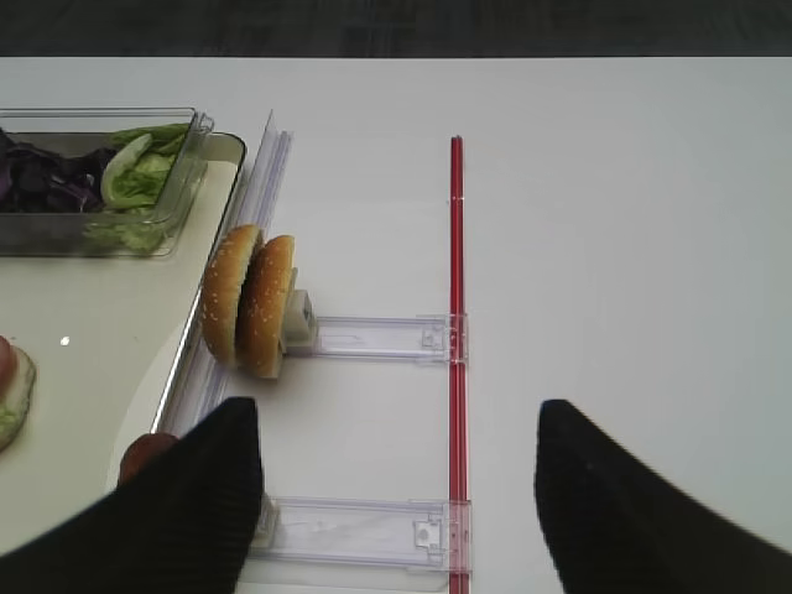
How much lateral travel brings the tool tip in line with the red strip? 40 millimeters to the right.
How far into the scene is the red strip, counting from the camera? Approximately 395 millimeters.
